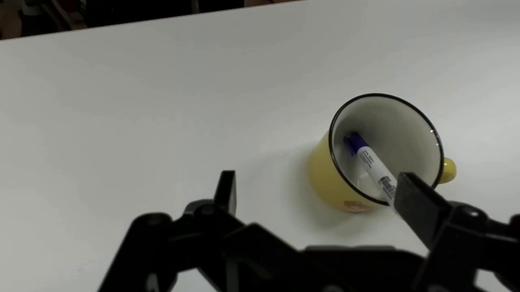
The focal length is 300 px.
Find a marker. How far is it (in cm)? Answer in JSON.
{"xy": [385, 181], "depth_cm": 22.8}
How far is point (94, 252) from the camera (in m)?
0.271
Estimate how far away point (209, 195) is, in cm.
29.9
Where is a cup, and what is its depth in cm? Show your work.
Position in the image: (394, 127)
Opposite edges: (309, 174), (434, 127)
Apparent span = √((434 − 309)² + (174 − 127)²) = 134 px
Real span ≈ 11.9 cm
Distance = focal length × real span ÷ apparent span = 300 × 11.9 ÷ 134 = 26.6 cm
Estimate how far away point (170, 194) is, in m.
0.295
